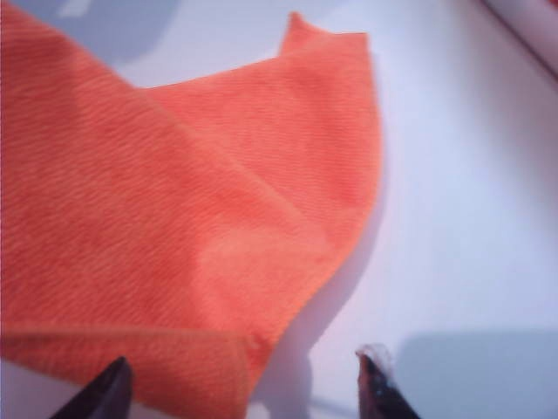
The estimated depth of the cloth at column 193, row 210 from the camera is 166 mm.
Ranking the spot at pixel column 291, row 392 and the spot at pixel column 390, row 22 by depth, the farther comes out as the spot at pixel column 390, row 22.
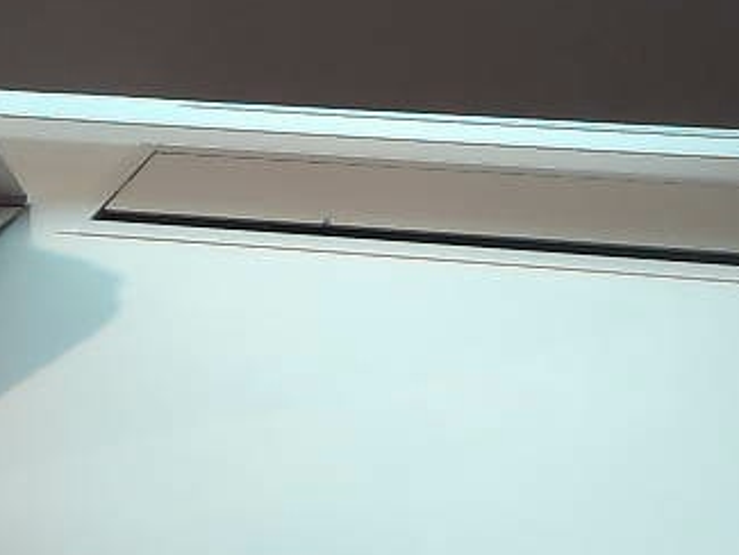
The estimated depth of the spot at pixel column 92, row 98 from the camera is 650 mm.
Ranking the spot at pixel column 465, row 553 and the spot at pixel column 667, row 110 by depth, the farther comes out as the spot at pixel column 667, row 110.
